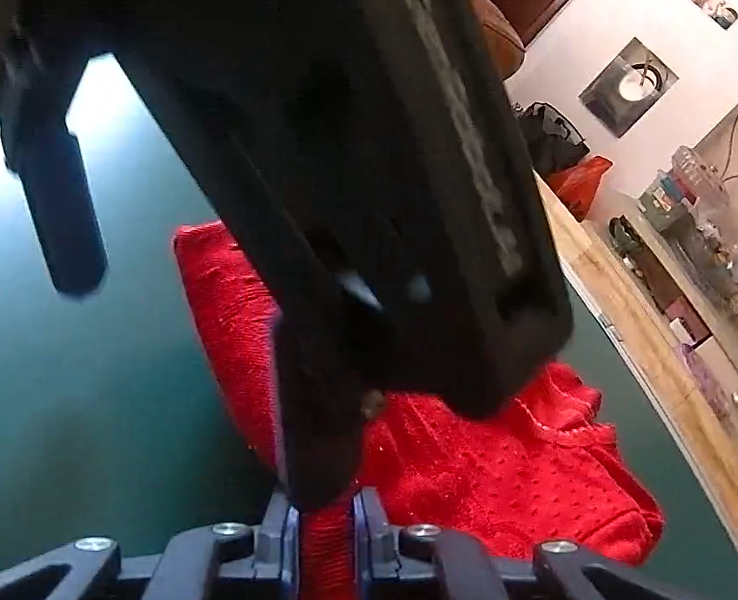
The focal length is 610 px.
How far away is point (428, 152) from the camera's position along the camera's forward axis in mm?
66

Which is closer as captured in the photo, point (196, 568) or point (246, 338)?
point (196, 568)

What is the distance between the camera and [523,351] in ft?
0.25

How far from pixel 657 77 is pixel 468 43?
312.6 cm

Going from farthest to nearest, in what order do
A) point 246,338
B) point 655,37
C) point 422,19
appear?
point 655,37 → point 246,338 → point 422,19

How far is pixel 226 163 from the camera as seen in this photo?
0.287 ft

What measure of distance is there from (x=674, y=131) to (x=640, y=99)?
0.831ft

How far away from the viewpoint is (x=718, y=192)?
2228 millimetres

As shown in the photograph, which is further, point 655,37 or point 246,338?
point 655,37

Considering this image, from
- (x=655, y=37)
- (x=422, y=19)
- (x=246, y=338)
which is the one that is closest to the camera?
(x=422, y=19)

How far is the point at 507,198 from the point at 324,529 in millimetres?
91

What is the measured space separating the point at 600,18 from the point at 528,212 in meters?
3.34

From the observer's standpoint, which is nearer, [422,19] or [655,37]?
[422,19]

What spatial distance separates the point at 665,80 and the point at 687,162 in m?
0.57

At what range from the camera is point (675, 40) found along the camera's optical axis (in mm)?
2546

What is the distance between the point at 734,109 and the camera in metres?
2.36

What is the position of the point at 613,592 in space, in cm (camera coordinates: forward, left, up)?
(7.6, -3.5, -4.0)

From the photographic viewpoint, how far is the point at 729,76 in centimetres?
236.2

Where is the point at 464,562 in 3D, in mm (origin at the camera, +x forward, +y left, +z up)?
(84, -14, -38)

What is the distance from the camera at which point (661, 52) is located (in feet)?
8.53

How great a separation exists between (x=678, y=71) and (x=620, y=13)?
0.45 m

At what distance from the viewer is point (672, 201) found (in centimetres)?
228.4

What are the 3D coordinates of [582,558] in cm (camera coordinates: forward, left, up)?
(8.3, -3.2, -3.7)
